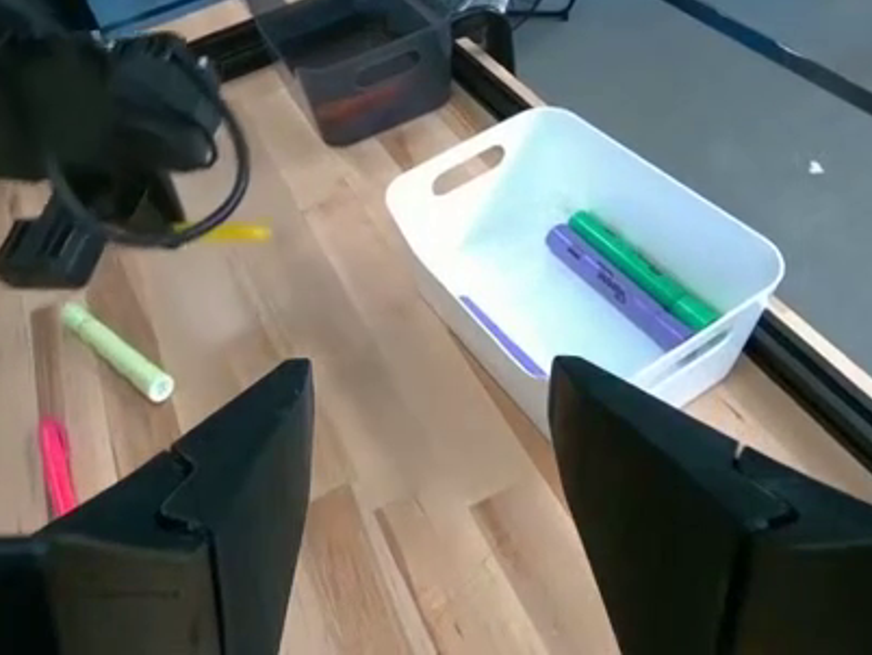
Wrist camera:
Question: With sorted(objs, key=lambda o: o.x), would the purple marker @ (643,309) appear before or after a detection at the image's centre column?
Answer: After

Question: Is it true or false that the purple marker @ (643,309) lies on the side of the red marker @ (53,441) opposite the left?
Answer: True

Question: Suppose you tipped the photo onto its side so its top edge faced right. Which of the red marker @ (53,441) or the purple marker @ (643,309) would sit nearer the left edge?
Answer: The red marker

Question: Should a planner that only sees the left half of the picture be able to grasp the red marker @ (53,441)?
Answer: Yes

